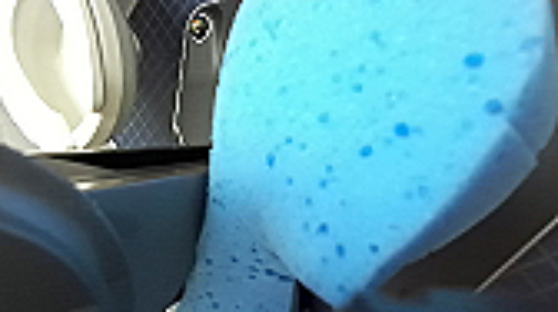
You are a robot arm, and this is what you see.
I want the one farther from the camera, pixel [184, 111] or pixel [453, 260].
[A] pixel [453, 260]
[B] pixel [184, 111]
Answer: B
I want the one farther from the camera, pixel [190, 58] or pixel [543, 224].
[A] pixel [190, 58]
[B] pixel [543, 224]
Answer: A
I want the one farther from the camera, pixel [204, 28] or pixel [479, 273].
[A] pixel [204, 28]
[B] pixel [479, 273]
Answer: A
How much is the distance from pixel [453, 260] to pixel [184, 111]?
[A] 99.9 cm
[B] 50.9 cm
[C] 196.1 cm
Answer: B
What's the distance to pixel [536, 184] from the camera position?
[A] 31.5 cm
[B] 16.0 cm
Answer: A
